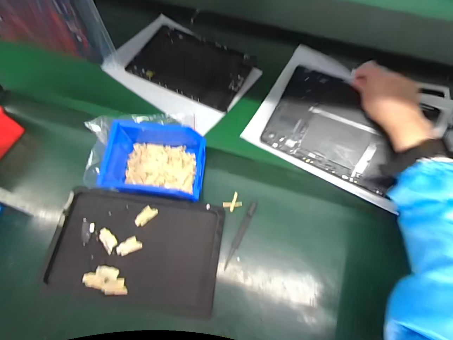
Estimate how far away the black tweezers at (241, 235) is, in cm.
40.9
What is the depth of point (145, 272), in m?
0.38
